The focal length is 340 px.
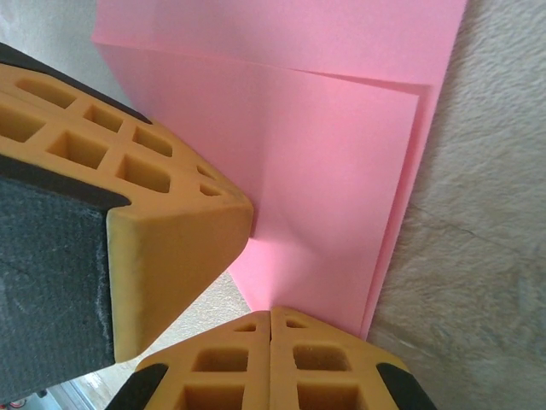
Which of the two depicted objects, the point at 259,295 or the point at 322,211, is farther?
the point at 259,295

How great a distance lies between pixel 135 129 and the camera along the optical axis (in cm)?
8.1

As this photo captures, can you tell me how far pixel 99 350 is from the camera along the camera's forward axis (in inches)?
2.42

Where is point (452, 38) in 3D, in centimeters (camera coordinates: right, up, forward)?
(2.8, 2.5, 5.1)

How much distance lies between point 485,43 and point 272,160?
0.044m

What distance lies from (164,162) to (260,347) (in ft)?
0.145

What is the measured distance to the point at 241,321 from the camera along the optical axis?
8.2 centimetres

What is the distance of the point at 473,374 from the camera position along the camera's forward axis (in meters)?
0.064

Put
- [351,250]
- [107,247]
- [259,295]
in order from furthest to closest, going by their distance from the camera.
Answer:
[259,295]
[351,250]
[107,247]

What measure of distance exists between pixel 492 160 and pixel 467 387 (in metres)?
0.045

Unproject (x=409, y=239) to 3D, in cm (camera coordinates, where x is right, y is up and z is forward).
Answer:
(2.7, -0.7, 6.4)

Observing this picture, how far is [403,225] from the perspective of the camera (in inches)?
2.51

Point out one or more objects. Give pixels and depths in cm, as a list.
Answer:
- paper (341, 145): 6.5 cm

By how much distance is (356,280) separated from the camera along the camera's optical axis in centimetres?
7.3

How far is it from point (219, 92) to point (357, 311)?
6.0cm

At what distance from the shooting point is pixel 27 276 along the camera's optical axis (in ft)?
0.163

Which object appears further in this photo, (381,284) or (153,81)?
(153,81)

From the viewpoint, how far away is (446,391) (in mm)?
68
